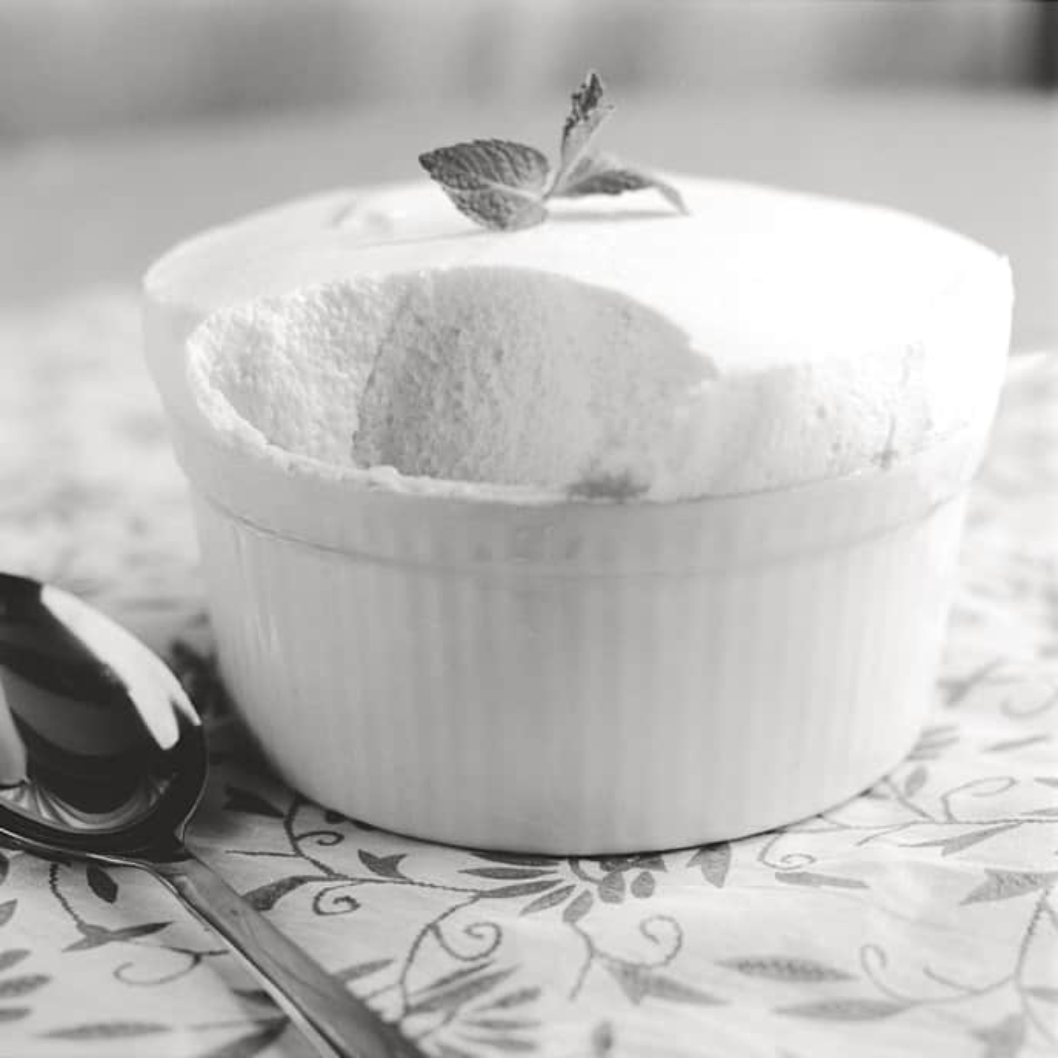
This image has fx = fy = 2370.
depth of the spot at pixel x=514, y=792 = 0.269 m
camera-to-fluted ceramic dish distance = 0.259 m
the mint sprig camera range = 0.287 m
